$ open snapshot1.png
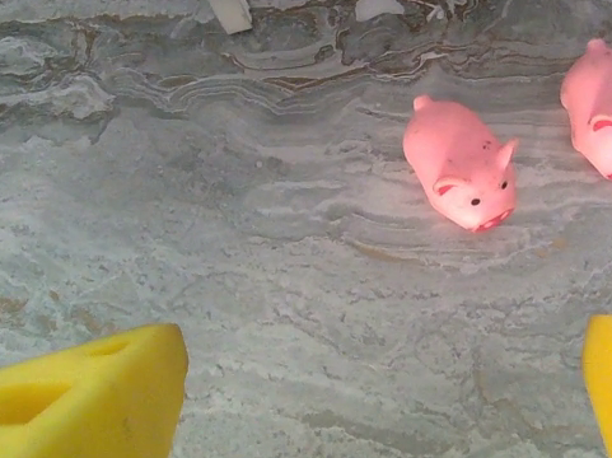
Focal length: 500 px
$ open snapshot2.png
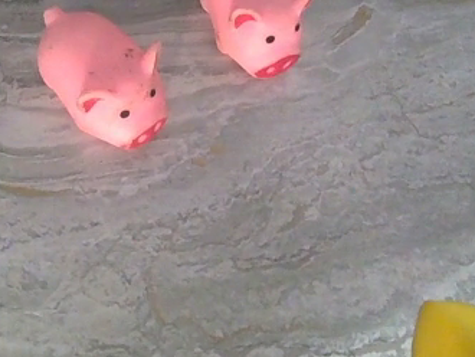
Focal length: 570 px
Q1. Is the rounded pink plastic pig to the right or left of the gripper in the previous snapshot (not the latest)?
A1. right

